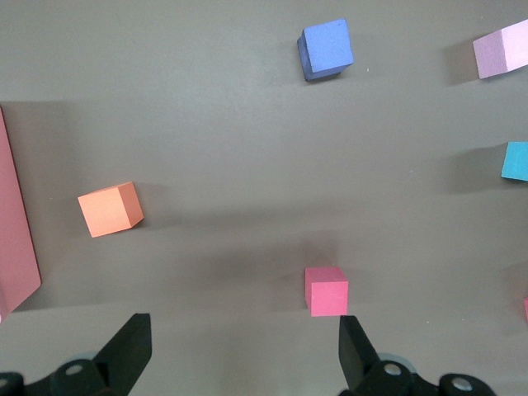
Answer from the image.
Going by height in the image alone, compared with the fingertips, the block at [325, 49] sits higher.
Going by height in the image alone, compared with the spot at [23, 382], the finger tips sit higher.
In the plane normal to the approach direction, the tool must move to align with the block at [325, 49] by 9cm to the right and 24cm up.
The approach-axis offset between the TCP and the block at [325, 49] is 29cm.
